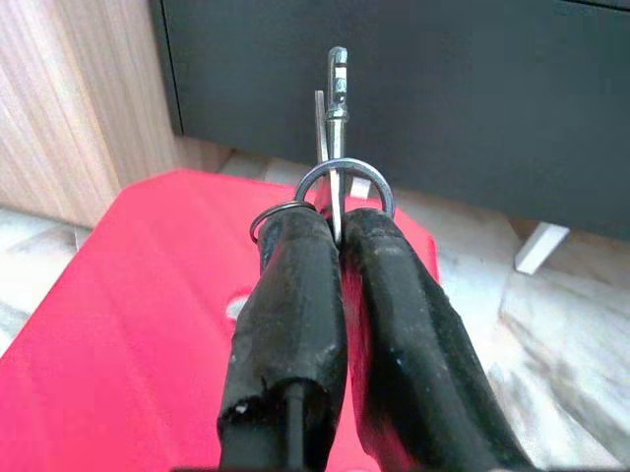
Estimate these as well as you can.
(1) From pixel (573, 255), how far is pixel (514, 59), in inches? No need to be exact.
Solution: around 24 inches
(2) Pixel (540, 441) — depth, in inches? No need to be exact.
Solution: around 25 inches
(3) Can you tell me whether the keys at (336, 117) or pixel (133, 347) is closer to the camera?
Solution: the keys at (336, 117)
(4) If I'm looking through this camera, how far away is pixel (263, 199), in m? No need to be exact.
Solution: around 0.31 metres
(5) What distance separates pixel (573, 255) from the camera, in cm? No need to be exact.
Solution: around 92 centimetres
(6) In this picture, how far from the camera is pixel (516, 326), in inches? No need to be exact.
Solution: around 31 inches
